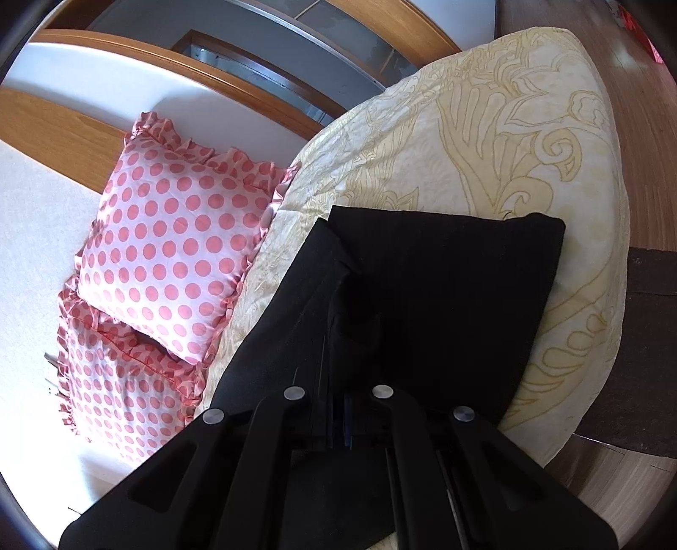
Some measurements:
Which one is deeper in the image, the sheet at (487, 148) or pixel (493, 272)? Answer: The sheet at (487, 148).
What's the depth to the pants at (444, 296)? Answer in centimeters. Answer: 9.9 cm.
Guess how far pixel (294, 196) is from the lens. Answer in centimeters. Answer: 35.1 cm.
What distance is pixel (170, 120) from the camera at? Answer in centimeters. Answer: 41.3 cm.
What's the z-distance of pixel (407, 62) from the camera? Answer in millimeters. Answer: 1043 mm.
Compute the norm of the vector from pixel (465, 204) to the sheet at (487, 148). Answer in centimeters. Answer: 3.5 cm.
